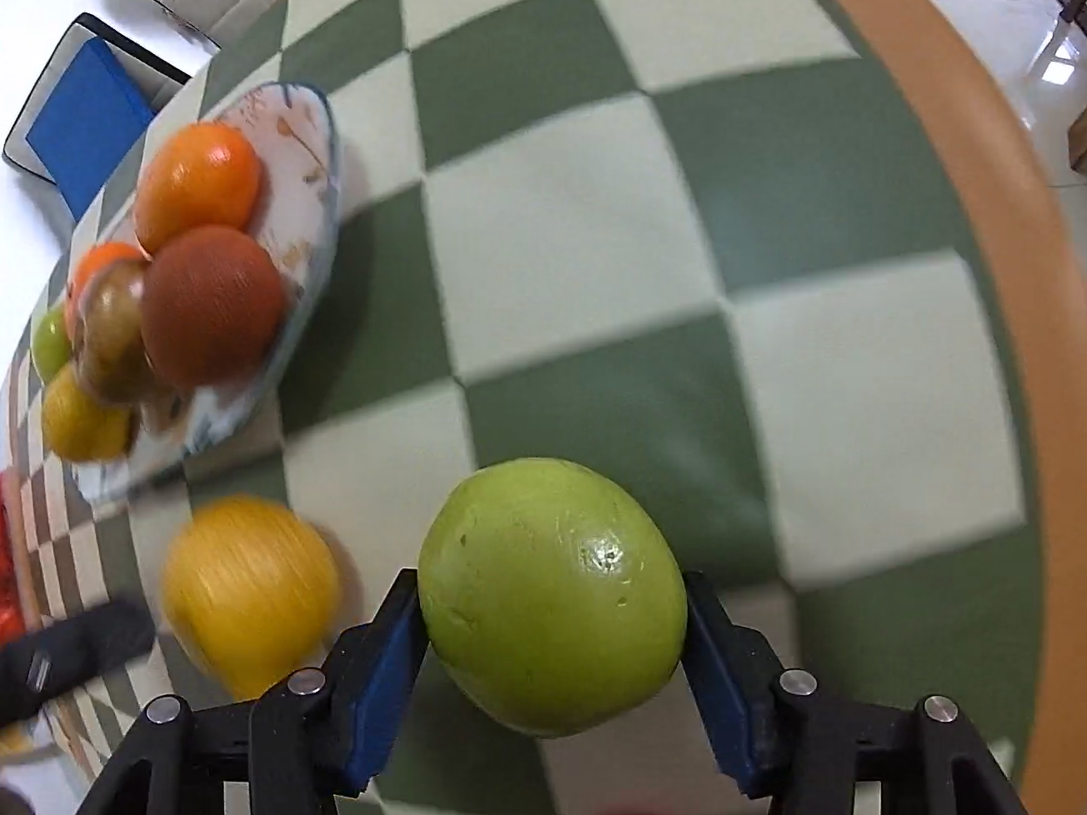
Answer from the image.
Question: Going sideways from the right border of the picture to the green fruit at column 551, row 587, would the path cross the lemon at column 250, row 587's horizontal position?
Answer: No

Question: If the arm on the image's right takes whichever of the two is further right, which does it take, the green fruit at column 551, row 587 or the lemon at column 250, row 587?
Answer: The green fruit

